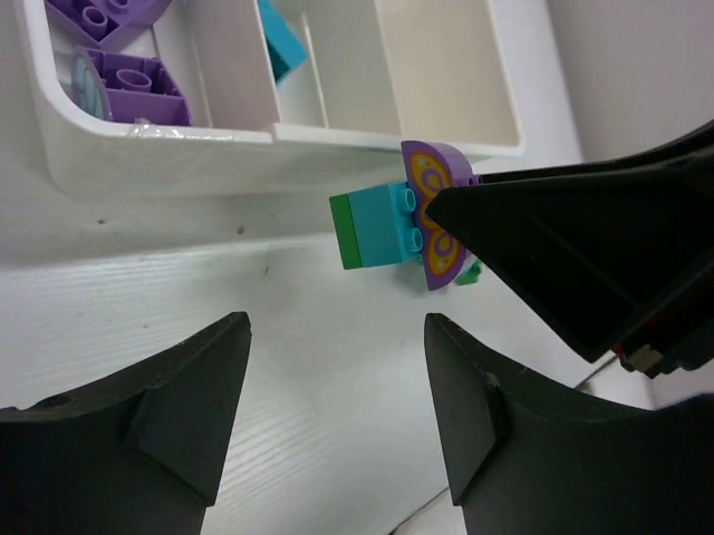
[request] If this photo were flipped left to right, which half would the purple studded plastic brick at (119, 88) appear in, right or left?
[reply] Right
[request] Sweeping upward from the bottom border of the picture, would the small teal brick at (391, 240) be reached before the purple studded plastic brick at (119, 88)?
[reply] Yes
[request] If the robot exchanged the positions of the small teal brick at (391, 240) and the purple studded plastic brick at (119, 88), would the small teal brick at (391, 240) appear on the left or right of the purple studded plastic brick at (119, 88)?
[reply] Left
